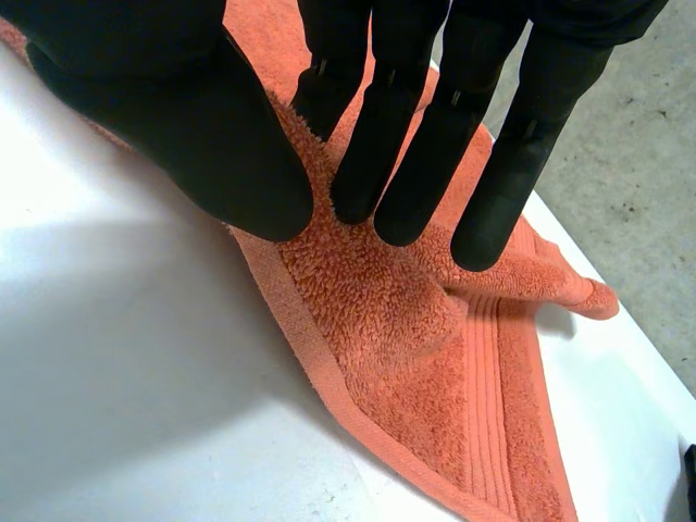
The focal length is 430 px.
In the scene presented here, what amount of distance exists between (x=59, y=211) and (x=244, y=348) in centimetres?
7.1

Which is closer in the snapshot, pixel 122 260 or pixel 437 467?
pixel 122 260

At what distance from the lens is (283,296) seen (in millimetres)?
149

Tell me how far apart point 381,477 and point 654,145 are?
563mm

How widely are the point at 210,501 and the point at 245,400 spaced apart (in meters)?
0.030

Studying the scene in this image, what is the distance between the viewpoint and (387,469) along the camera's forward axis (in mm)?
154

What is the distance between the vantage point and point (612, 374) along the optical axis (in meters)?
0.365

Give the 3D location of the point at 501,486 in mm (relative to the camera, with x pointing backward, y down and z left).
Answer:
(-180, 97, -67)

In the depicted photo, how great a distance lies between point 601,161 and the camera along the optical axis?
0.555 metres

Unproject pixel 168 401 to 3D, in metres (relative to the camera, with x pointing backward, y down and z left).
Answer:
(-0.120, 0.041, 0.050)

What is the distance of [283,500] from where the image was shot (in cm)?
12.4

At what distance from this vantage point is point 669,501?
28.7 cm

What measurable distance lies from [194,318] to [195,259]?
0.023 meters

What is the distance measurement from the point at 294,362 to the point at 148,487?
0.199 feet

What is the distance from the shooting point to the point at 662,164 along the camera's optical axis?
51.6 cm

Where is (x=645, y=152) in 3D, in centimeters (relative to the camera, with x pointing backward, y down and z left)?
(-52.5, -13.0, -37.3)

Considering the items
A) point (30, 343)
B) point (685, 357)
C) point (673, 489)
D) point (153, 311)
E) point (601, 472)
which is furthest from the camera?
point (685, 357)

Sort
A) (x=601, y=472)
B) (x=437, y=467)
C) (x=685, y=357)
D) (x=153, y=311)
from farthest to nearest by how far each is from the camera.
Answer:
(x=685, y=357) > (x=601, y=472) > (x=437, y=467) > (x=153, y=311)

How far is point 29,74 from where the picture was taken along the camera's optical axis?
0.487 ft

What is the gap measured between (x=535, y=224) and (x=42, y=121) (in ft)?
1.595

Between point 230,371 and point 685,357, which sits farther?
point 685,357

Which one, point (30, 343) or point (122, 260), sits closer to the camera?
point (30, 343)

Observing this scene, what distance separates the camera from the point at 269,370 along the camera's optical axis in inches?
5.73
